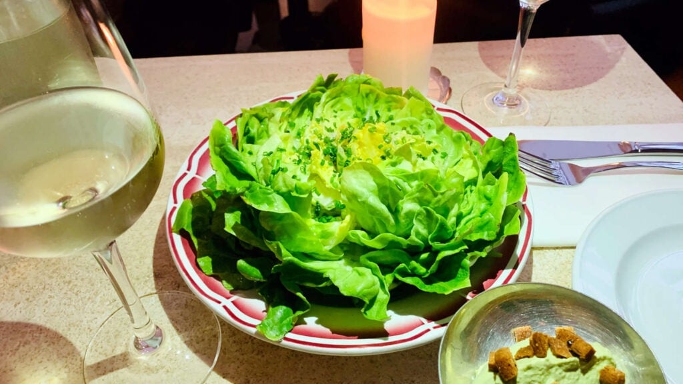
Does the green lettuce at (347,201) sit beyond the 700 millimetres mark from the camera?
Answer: No.
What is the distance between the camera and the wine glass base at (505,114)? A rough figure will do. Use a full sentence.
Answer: From the viewpoint of this photo, the wine glass base at (505,114) is 69 centimetres away.
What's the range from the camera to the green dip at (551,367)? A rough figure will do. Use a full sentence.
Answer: The depth of the green dip at (551,367) is 40 centimetres.
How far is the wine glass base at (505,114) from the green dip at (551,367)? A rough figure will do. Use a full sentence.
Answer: The vector from the wine glass base at (505,114) to the green dip at (551,367) has a length of 33 centimetres.
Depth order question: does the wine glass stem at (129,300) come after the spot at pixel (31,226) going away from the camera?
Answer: Yes.
